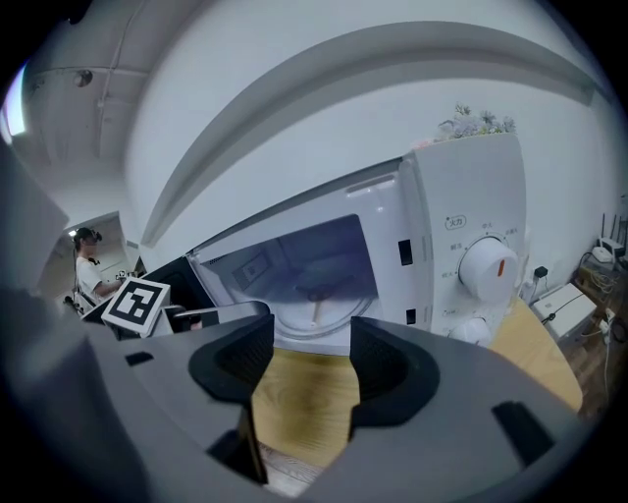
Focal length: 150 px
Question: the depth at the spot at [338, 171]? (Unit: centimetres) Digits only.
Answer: 10.3

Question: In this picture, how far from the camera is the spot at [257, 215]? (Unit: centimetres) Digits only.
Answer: 14.6

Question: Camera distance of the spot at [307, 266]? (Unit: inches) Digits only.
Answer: 18.6

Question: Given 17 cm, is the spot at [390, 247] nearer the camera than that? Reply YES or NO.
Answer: YES.

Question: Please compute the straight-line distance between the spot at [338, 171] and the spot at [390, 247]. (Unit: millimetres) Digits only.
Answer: 74

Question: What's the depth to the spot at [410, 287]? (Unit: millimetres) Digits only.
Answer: 122

